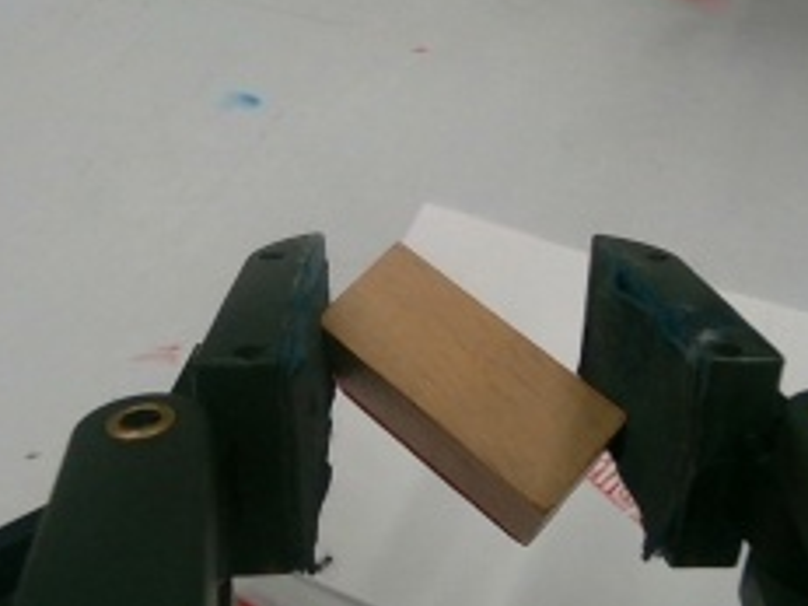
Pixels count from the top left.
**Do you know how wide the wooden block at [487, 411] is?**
approximately 19 millimeters

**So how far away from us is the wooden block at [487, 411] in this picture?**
approximately 86 millimeters

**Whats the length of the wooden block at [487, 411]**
approximately 35 millimeters

